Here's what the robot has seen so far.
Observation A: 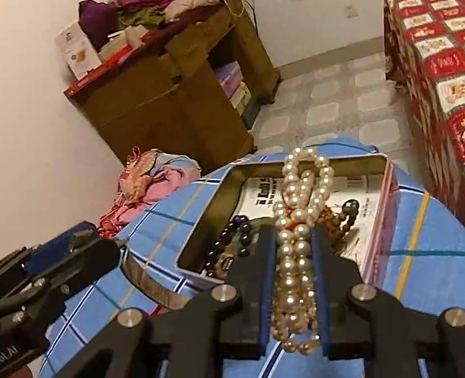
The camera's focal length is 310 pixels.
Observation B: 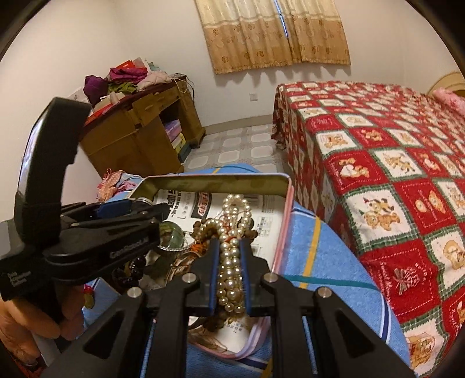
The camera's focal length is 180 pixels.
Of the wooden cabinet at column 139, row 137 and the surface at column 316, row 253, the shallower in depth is the surface at column 316, row 253.
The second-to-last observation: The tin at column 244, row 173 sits three hundred eighty-nine millimetres from the camera.
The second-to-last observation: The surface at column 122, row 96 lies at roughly one thousand two hundred forty-eight millimetres from the camera.
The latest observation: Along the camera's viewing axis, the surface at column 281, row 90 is seven hundred eighty-seven millimetres out.
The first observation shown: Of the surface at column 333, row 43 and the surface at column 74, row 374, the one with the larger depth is the surface at column 333, row 43.
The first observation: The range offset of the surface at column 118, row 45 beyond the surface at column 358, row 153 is eight hundred seventy-nine millimetres.
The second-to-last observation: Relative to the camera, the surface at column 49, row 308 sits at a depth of one hundred seventeen millimetres.
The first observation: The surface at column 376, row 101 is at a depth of one thousand four hundred forty-one millimetres.
